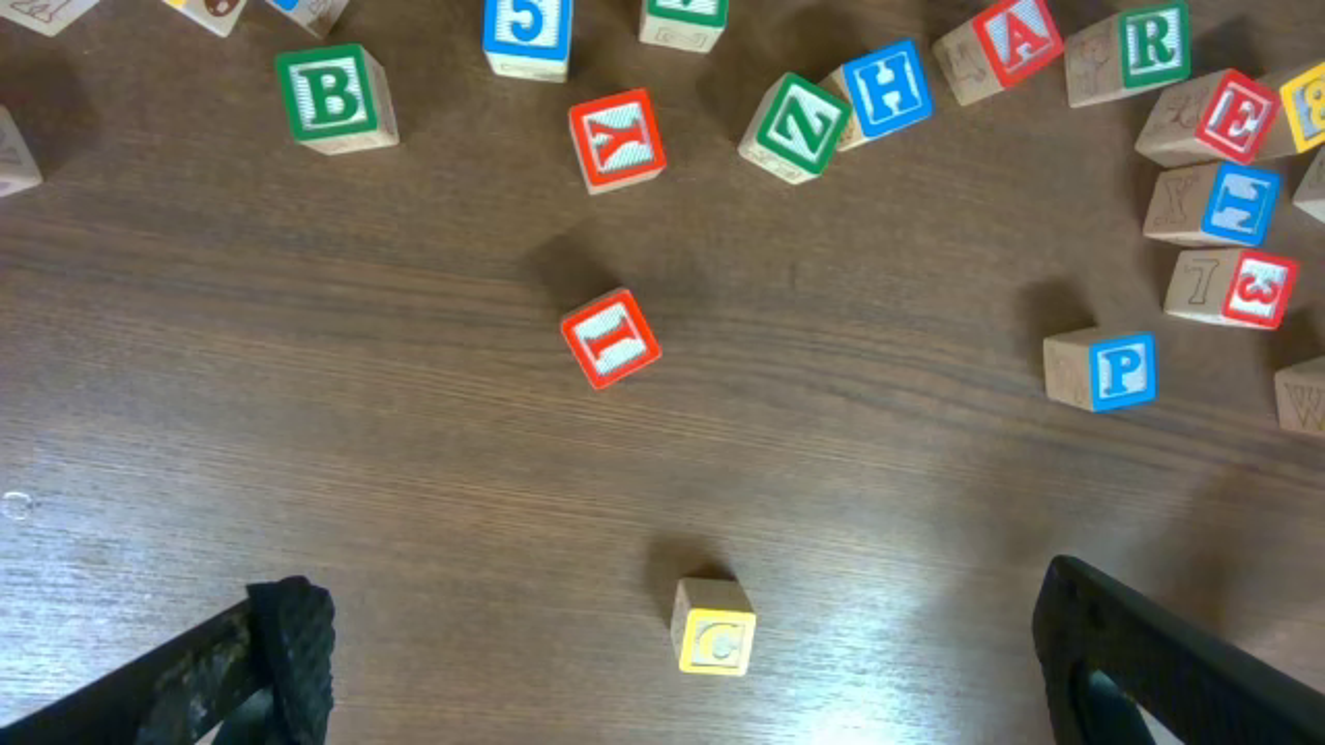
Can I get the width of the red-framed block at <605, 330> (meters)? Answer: Around 0.030 meters across.
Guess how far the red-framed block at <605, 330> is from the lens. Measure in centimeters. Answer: Somewhere near 26.2 centimeters.
